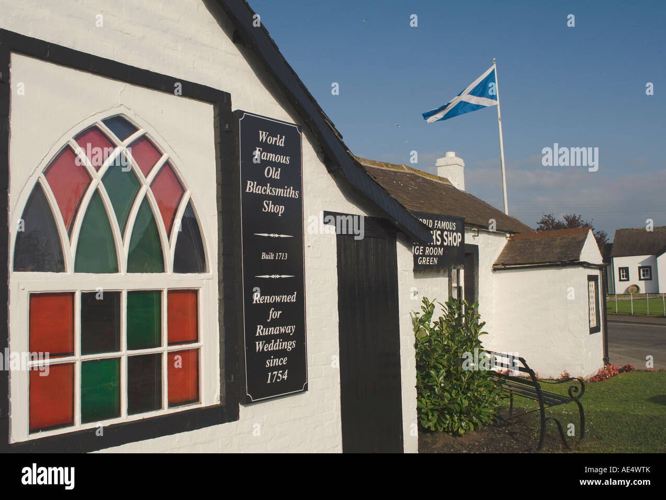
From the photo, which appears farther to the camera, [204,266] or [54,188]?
[204,266]

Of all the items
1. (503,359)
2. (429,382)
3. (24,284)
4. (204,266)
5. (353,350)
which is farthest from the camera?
(503,359)

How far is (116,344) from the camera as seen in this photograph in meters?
3.88

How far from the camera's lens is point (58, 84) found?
368cm

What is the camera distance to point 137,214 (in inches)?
159

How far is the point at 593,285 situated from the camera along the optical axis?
44.0 feet

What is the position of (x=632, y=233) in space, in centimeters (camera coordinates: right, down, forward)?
(2848, -154, 5254)

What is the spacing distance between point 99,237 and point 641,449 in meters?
6.64

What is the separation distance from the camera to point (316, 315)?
215 inches

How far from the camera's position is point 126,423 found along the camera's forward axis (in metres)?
3.85

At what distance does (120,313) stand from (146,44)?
6.72ft

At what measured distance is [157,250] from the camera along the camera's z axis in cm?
420

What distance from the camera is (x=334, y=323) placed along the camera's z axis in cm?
566

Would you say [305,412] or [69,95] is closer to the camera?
[69,95]

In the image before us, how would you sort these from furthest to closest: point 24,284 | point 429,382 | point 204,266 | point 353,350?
point 429,382 → point 353,350 → point 204,266 → point 24,284

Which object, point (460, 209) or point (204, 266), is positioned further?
point (460, 209)

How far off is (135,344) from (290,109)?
2.70 meters

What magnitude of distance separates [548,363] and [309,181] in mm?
9154

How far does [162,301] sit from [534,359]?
10.5 m

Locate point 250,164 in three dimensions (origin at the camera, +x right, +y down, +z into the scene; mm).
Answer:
(-720, -747, 4855)

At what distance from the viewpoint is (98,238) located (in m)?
3.84

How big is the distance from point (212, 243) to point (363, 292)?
2.09 m

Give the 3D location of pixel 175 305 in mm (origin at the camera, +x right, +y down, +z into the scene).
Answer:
(-1211, 428, 4276)
